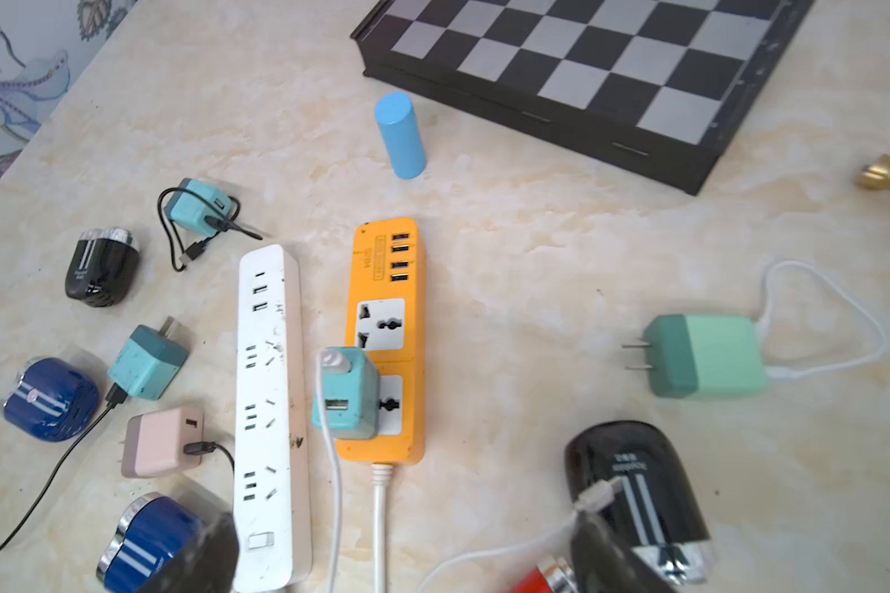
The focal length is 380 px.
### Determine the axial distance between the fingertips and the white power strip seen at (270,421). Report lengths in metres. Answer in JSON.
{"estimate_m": 0.14}

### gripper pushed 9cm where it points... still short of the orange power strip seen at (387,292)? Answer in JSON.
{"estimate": true}

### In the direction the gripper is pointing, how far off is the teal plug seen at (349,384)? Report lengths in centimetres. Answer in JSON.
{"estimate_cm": 10}

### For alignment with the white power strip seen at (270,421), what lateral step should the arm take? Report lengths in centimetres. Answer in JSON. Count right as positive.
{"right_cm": -9}

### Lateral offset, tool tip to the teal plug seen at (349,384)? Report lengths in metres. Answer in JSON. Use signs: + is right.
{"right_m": -0.03}

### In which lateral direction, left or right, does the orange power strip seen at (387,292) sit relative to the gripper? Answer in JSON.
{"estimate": "left"}

